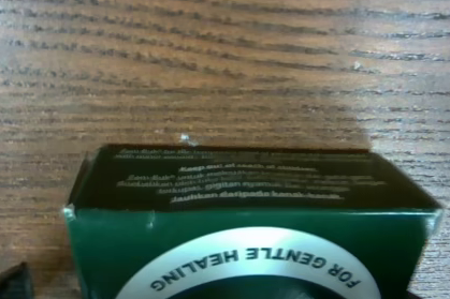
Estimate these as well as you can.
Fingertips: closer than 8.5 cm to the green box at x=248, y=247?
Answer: yes
